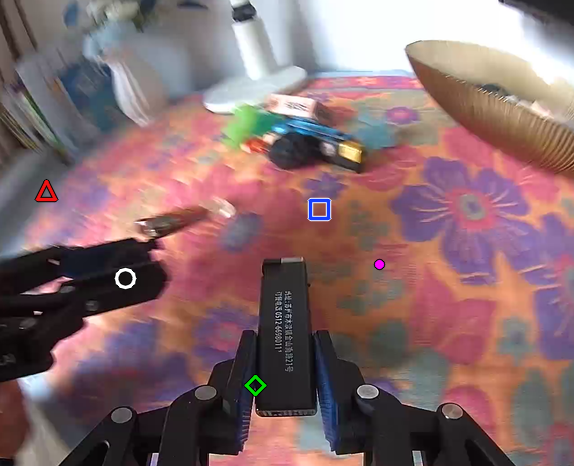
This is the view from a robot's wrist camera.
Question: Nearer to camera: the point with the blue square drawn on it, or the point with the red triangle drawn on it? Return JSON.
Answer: {"answer": "point with the blue square drawn on it"}

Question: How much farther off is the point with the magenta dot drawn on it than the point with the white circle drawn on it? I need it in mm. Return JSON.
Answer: {"answer_mm": 39}

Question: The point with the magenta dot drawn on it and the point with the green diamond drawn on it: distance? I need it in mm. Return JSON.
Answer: {"answer_mm": 94}

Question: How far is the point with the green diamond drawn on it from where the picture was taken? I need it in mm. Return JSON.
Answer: {"answer_mm": 92}

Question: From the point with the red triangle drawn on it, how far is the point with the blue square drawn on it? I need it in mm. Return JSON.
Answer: {"answer_mm": 629}

